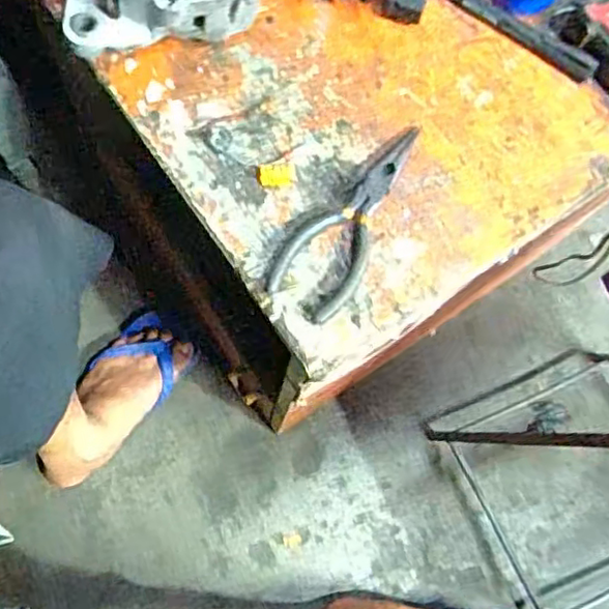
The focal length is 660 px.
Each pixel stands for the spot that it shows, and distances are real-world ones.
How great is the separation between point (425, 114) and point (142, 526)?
631mm

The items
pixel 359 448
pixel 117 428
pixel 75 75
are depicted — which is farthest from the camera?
pixel 359 448

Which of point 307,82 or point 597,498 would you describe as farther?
point 597,498

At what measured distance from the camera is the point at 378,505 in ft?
2.907

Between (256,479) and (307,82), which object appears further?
(256,479)

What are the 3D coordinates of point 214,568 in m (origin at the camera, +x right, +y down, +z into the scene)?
(-0.117, 0.342, 0.840)

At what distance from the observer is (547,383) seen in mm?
948

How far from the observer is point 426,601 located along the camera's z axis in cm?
85.6

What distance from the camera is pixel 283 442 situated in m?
0.893

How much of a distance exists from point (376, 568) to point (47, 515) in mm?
435

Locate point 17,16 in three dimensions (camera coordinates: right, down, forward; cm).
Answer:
(-26.5, -26.5, 59.8)

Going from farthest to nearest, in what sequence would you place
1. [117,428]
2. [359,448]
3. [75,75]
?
[359,448]
[117,428]
[75,75]

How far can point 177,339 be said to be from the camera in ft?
2.911

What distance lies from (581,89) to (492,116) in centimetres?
6.5

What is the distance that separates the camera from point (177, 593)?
0.832 meters

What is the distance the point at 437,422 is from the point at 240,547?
312 millimetres

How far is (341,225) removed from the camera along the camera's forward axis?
17.67 inches

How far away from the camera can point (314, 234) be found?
1.454ft

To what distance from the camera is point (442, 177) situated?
0.466 metres

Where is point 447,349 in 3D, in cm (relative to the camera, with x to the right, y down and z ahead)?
(19.5, 6.4, 94.8)

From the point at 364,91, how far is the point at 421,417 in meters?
0.542

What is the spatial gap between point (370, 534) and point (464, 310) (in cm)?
33.2

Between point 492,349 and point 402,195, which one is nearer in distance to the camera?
point 402,195
